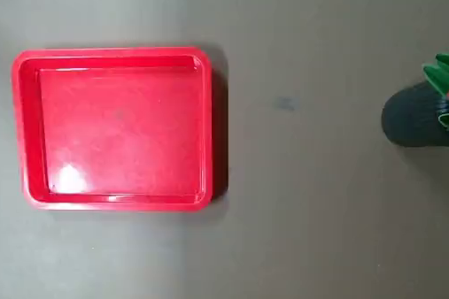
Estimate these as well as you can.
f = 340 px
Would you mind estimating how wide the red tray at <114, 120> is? 32.9 cm.
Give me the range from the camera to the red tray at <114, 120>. 58.8 cm.
